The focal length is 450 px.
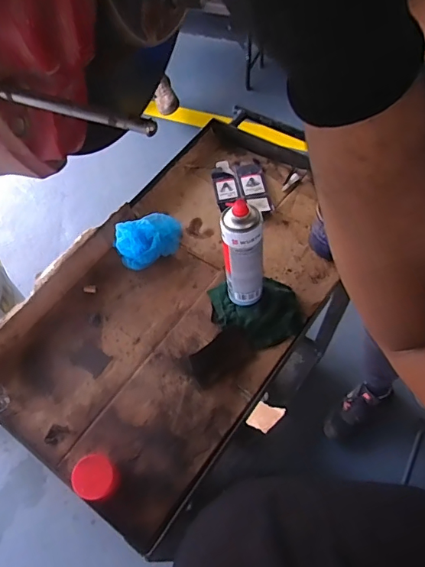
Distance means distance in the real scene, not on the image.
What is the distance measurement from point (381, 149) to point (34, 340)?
2.460 feet

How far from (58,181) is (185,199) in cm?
143.4

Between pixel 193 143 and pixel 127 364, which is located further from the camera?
pixel 193 143

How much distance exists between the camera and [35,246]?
2.022 metres

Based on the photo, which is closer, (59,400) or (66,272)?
(59,400)

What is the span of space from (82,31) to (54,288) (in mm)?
712

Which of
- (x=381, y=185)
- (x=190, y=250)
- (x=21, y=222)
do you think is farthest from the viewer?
(x=21, y=222)

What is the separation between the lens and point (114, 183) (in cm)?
219.8

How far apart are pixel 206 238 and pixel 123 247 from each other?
178mm

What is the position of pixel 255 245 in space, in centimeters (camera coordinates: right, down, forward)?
(6.8, -5.9, 73.6)

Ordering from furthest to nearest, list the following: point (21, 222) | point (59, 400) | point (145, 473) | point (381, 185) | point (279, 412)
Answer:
point (21, 222) → point (279, 412) → point (59, 400) → point (145, 473) → point (381, 185)

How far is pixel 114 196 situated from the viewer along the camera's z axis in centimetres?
215.1

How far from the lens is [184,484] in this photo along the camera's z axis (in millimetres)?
684

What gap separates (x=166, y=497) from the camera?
2.200ft

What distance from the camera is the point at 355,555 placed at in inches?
10.69

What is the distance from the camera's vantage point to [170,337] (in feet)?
2.734

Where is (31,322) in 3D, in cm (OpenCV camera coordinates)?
(-34.2, 7.4, 83.4)

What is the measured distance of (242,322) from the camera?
82.6cm

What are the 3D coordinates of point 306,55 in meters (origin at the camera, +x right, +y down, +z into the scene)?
(0.035, -0.085, 0.180)

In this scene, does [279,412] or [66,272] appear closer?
[66,272]

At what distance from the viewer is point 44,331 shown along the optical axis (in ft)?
2.738

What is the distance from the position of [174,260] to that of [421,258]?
27.08 inches

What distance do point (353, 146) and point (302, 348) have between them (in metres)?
1.428
